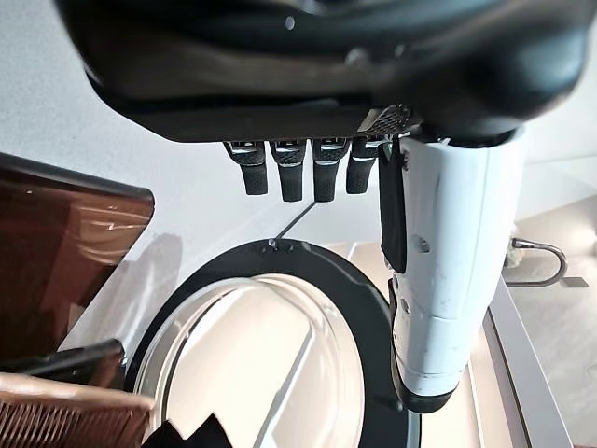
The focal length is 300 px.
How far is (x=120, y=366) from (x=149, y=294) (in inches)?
13.98

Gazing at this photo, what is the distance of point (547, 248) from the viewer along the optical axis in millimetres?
1093

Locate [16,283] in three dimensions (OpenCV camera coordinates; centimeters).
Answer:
(-31.2, 6.8, 32.0)

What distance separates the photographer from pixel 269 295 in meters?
0.37

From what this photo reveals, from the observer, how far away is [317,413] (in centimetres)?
29.8

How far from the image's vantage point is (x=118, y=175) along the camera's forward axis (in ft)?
2.04

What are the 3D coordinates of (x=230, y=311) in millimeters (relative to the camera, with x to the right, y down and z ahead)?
(-99, 119, 392)

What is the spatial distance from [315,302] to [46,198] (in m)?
0.30

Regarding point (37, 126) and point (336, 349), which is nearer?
point (336, 349)

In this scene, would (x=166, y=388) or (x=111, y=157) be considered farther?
(x=111, y=157)

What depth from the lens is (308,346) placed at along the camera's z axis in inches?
13.36

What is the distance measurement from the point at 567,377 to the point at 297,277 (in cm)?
97.1

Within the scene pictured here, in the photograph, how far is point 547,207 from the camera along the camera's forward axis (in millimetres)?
1307

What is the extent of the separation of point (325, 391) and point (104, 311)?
502mm

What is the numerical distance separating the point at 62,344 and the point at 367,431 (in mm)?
408

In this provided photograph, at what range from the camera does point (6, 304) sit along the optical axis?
328 mm

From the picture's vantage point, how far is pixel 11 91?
48.0cm

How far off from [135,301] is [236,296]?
0.38 metres

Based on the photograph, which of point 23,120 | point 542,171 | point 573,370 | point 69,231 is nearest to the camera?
point 69,231

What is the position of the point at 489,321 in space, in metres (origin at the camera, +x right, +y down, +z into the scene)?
(0.299, 0.167, 0.494)

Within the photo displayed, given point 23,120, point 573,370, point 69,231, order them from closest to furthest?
point 69,231
point 23,120
point 573,370

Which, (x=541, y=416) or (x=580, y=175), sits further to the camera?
(x=580, y=175)

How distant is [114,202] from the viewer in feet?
1.06
